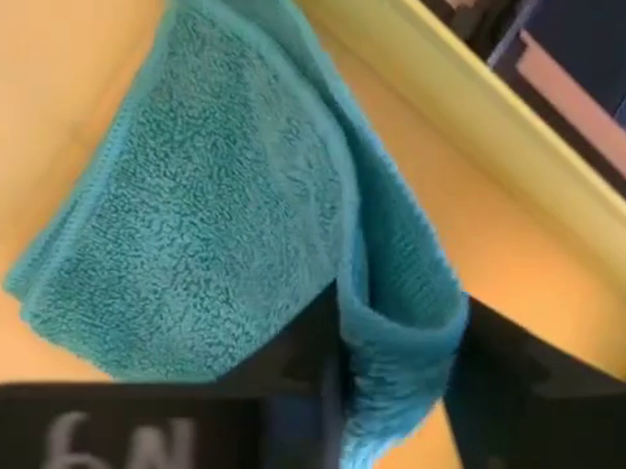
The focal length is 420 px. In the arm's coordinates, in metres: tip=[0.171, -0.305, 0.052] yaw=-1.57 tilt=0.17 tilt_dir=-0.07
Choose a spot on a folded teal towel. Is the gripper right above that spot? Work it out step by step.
Folded teal towel: pixel (224, 222)
Spot straight below the gripper: (380, 307)
Offset right in the picture ≈ -0.051 m
Offset up in the picture ≈ 0.016 m
Picture right, in the arm's axes = (cos(yaw), sin(yaw)) = (cos(-1.57), sin(-1.57)) = (0.001, -1.000)
Picture up, in the arm's axes = (-sin(yaw), cos(yaw)) = (1.000, 0.001)
Move = offset right × picture right + offset up × picture up = -0.051 × (0.001, -1.000) + 0.016 × (1.000, 0.001) = (0.016, 0.051) m
Target = tip + move = (0.171, -0.305) + (0.016, 0.051) = (0.187, -0.254) m
Distance to move = √(0.016² + 0.051²) = 0.053 m
Lined up (within 0.02 m)? 0.053 ≥ 0.02, so no
